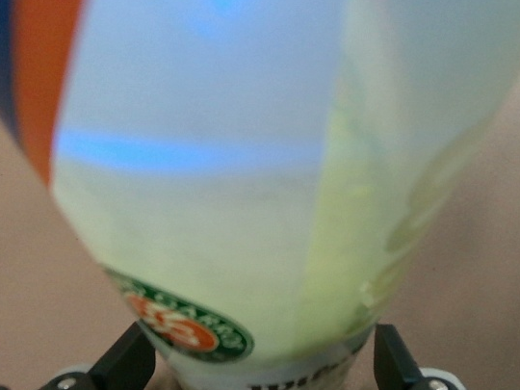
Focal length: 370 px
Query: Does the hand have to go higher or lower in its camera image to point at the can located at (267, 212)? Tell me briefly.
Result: Shift up, then it points at the can located at (267, 212).
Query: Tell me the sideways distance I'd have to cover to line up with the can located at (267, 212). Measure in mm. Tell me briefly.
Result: Just about 7 mm to the right.
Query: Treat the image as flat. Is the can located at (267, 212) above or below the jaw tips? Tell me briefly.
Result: In the image, the can located at (267, 212) is above the jaw tips.
